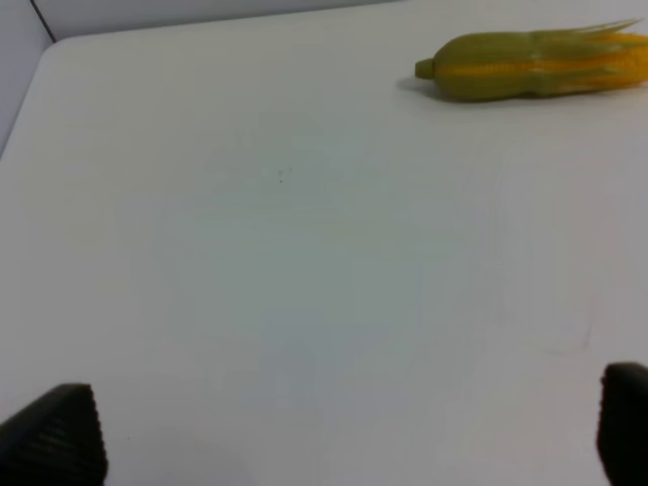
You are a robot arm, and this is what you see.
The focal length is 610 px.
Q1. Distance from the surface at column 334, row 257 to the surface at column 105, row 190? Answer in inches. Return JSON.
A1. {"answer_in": 7.9}

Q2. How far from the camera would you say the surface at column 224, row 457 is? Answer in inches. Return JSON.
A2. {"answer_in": 14.3}

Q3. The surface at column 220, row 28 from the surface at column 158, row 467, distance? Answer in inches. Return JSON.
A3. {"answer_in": 17.9}

